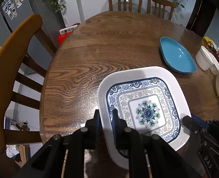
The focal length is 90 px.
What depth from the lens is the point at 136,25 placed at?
279 mm

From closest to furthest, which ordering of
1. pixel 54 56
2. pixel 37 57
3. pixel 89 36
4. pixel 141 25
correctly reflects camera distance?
pixel 54 56, pixel 89 36, pixel 141 25, pixel 37 57

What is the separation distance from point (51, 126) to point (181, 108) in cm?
24.2

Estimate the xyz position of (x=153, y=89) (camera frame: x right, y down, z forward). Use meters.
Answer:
(0.077, 0.000, 0.144)

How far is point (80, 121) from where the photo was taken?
0.472ft

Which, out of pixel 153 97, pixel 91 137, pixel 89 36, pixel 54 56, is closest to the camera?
pixel 91 137

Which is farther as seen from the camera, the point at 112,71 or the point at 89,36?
the point at 89,36

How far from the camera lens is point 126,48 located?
0.708 ft

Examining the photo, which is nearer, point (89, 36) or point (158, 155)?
point (158, 155)

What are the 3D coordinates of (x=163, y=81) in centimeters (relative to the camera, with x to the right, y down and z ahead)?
(10.2, -1.4, 15.0)

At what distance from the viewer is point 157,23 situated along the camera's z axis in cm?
31.3

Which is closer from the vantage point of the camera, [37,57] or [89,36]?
[89,36]

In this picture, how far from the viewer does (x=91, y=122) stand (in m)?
0.090

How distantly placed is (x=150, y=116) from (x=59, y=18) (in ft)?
4.403

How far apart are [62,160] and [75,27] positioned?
104.8cm

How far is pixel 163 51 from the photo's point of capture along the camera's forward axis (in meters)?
0.180

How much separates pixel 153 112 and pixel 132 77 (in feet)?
0.219

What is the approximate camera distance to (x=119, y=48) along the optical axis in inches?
8.50

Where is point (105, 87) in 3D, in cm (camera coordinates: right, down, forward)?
(-0.6, -0.2, 13.6)

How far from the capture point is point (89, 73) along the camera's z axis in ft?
0.601

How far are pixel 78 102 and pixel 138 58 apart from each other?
0.538ft

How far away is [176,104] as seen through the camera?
0.430 feet

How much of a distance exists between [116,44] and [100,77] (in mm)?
114
